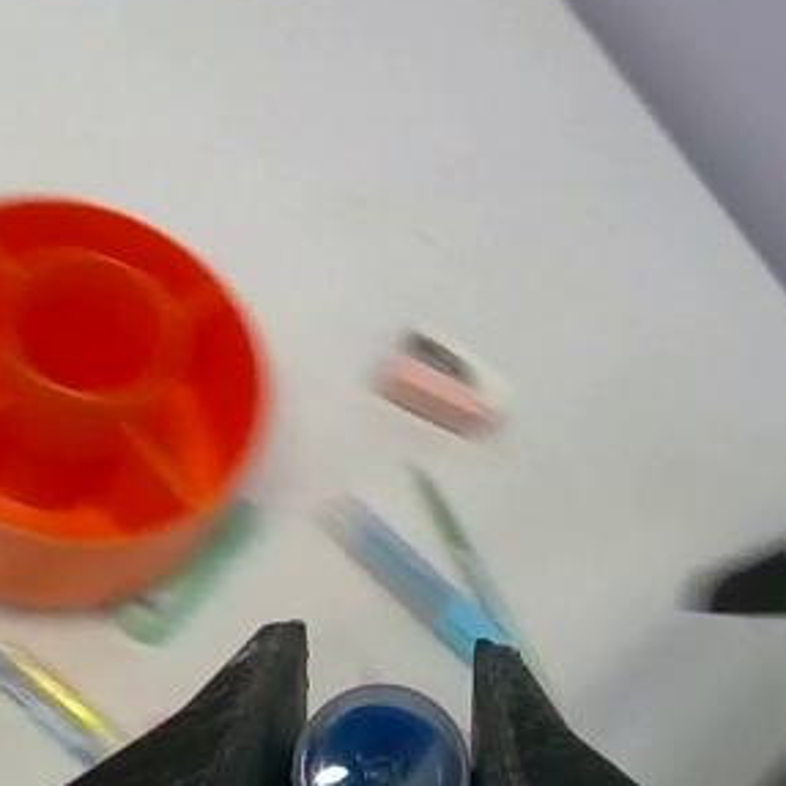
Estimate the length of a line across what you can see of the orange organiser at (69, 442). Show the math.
Real span: about 16.0 cm
Edges: (64, 201), (64, 606)
Apparent span = 606 - 201 = 405 px
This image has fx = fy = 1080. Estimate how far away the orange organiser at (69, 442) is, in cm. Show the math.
Distance from the camera = focal length * real span / apparent span = 1080 * 16.0 / 405 = 42.7 cm
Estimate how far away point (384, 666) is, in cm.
51.0
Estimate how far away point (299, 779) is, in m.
0.125
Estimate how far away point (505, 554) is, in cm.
56.9
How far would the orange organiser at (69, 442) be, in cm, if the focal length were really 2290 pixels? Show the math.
Distance from the camera = focal length * real span / apparent span = 2290 * 16.0 / 405 = 90.5 cm
